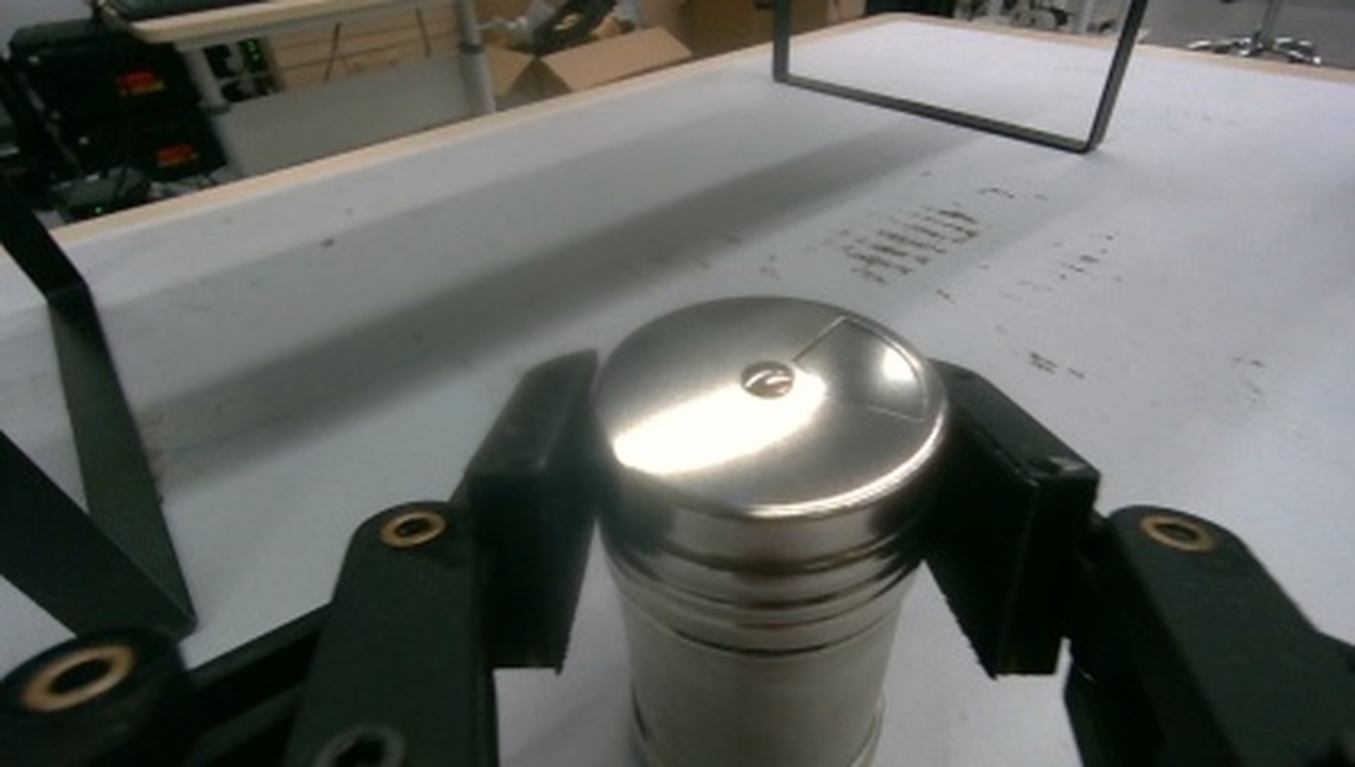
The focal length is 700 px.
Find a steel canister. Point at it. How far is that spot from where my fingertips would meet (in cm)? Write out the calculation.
Where the fingertips would meet: at (737, 431), depth: about 11.4 cm
Steel canister: at (768, 404), depth: about 7.8 cm
Ahead = object depth - fingertip depth = 7.8 - 11.4 = -3.6 cm
Right of the fingertips: about 0.0 cm
Down from the fingertips: about -0.5 cm
Total distance = sqrt(ahead^2 + right^2 + down^2) = sqrt((-3.6)^2 + 0.0^2 + (-0.5)^2) = 3.6 cm
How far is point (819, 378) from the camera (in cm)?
8.2
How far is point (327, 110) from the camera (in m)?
1.53
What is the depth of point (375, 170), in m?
0.36
